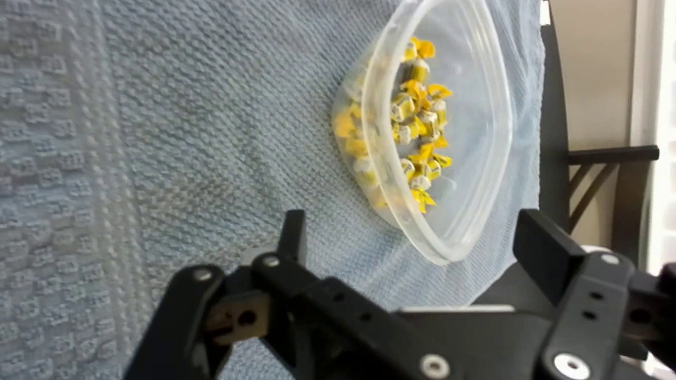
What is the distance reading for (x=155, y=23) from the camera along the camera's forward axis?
162mm

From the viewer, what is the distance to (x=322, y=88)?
0.24 metres

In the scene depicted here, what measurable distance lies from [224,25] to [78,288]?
0.13 metres

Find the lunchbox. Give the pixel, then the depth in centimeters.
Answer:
(470, 142), 40.4 centimeters

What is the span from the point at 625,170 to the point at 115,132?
1.05 meters

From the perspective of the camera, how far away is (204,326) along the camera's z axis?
0.09 m

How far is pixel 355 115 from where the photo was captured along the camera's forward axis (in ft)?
0.78

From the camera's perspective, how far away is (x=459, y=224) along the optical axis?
306 millimetres

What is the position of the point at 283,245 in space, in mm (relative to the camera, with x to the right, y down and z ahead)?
(-19, 18, 128)

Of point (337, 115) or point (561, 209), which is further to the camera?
point (561, 209)

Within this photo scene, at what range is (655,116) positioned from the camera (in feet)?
2.75

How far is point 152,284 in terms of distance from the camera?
0.17 metres

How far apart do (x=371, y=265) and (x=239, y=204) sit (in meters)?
0.12

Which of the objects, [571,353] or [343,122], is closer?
[571,353]

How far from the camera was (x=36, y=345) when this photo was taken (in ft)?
0.44

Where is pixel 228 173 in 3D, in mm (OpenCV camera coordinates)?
(-55, -9, 192)

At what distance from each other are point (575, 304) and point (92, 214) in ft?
0.53

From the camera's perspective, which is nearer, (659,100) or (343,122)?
(343,122)
